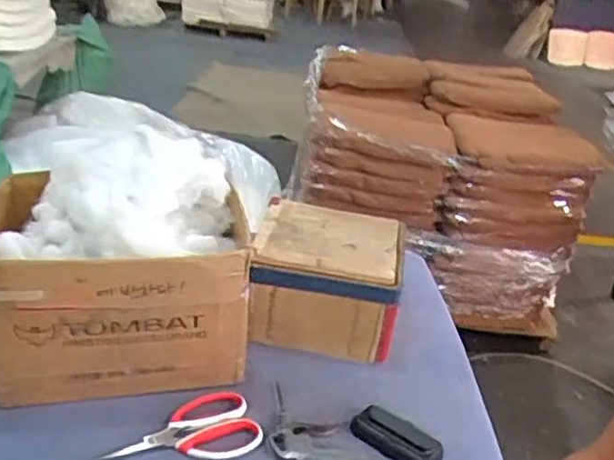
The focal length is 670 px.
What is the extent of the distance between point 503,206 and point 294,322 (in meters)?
1.233

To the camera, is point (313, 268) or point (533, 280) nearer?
point (313, 268)

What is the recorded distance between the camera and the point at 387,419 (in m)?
0.794

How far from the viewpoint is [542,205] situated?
2000 mm

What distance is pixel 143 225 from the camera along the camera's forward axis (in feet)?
2.620

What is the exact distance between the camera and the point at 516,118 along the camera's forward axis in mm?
2024

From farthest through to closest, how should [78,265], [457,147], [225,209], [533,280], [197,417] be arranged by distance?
[533,280] > [457,147] > [225,209] > [197,417] > [78,265]

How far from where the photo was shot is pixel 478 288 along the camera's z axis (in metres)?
2.104

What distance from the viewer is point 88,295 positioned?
730mm

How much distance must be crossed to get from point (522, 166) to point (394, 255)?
3.555ft

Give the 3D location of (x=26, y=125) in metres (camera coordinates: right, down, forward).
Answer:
(-0.900, -0.335, 2.159)

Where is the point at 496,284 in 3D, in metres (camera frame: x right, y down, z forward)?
(0.599, 0.171, 2.100)

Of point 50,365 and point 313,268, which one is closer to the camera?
point 50,365

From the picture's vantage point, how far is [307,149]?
1.998 m

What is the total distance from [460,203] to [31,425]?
141.8cm

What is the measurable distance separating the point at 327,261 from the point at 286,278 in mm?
61

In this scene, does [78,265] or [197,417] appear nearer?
[78,265]

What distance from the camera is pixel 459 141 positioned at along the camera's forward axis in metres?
1.856

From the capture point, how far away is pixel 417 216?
6.259 feet

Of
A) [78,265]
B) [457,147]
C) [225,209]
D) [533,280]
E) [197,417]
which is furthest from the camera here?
[533,280]

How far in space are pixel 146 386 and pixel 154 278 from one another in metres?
0.163

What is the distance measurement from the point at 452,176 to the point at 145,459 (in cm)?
133.7

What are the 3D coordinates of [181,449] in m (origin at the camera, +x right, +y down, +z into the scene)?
(-0.138, 0.242, 0.738)
